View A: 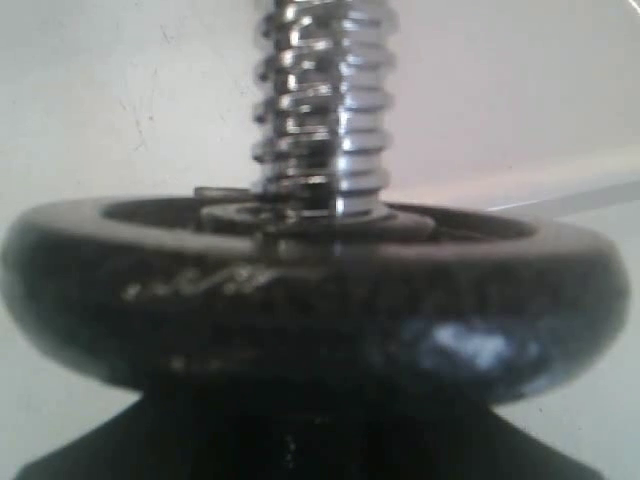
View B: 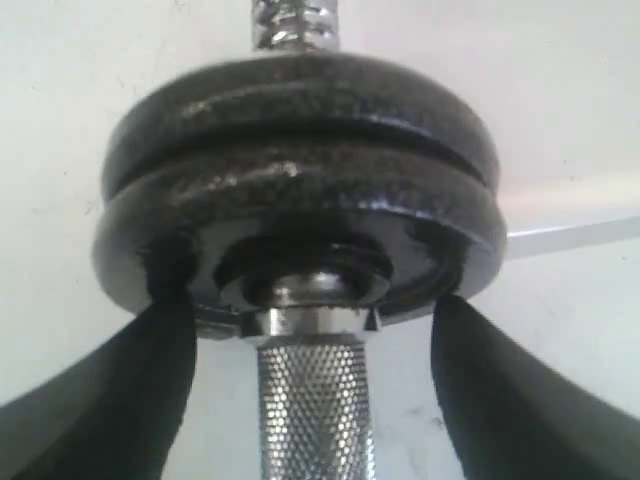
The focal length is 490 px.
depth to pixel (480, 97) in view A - 0.24 metres
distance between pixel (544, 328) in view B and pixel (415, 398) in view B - 0.05 metres
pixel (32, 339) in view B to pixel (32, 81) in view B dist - 0.09 metres
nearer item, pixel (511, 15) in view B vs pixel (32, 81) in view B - Pixel (32, 81) in view B
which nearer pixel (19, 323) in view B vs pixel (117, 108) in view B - Pixel (19, 323) in view B
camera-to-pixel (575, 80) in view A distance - 0.25 metres
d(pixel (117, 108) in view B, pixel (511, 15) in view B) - 0.16 metres
